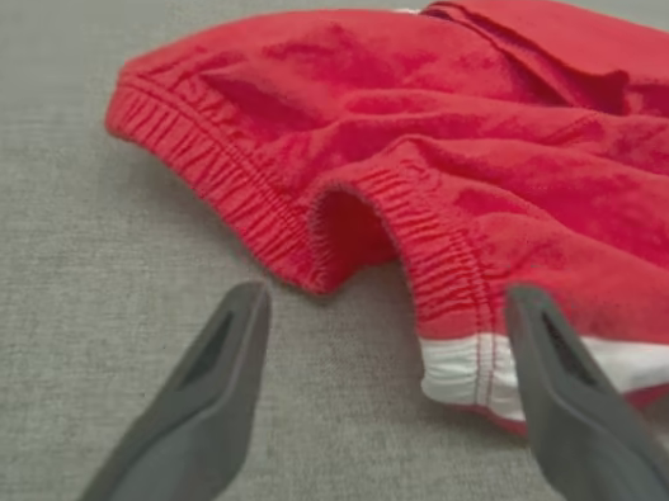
| z offset the surface at <131, 256> from the surface at <423, 291> | 1.9 inches. |
| z offset the surface at <155, 334> from the waistband seen at <420, 241> | 1.2 inches. |
| z offset the surface at <8, 282> from the surface at <630, 474> | 4.5 inches. |
| distance camera to the surface at <300, 174> | 7.2 inches. |
